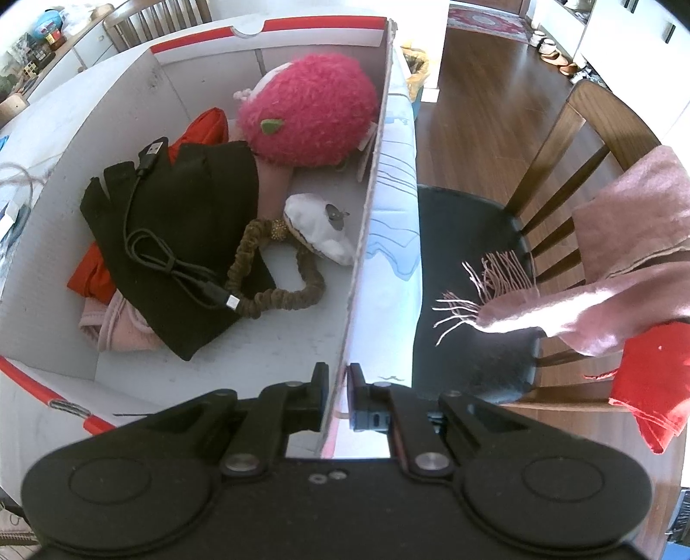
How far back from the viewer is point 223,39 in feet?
0.635

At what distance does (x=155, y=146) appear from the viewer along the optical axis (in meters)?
0.202

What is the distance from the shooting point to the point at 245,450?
5.8 centimetres

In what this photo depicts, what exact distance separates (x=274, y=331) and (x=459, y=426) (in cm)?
15.7

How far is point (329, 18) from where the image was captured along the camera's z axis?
0.176 m

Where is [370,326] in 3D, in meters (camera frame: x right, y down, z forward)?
(0.017, 0.030, 0.210)

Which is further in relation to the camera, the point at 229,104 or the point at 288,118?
the point at 229,104

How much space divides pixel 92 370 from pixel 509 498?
28.4 cm

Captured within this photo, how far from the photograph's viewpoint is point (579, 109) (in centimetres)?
33.6

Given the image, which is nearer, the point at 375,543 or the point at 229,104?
the point at 375,543

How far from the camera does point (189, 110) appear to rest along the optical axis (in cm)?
27.5

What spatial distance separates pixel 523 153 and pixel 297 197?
1387 mm

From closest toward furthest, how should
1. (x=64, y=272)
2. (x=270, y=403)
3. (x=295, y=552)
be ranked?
(x=295, y=552) → (x=270, y=403) → (x=64, y=272)

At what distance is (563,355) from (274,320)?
46.6cm

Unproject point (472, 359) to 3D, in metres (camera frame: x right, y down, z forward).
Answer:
(0.211, 0.129, 0.492)

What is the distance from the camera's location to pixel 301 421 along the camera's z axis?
0.087 meters

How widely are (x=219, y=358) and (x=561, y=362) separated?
0.502m

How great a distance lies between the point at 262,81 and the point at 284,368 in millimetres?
188

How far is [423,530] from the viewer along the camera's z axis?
3.8cm

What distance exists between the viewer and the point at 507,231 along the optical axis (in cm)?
57.9

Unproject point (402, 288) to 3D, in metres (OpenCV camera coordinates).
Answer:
(0.039, 0.006, 0.219)

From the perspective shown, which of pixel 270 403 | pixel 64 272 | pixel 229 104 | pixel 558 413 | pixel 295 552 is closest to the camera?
pixel 295 552
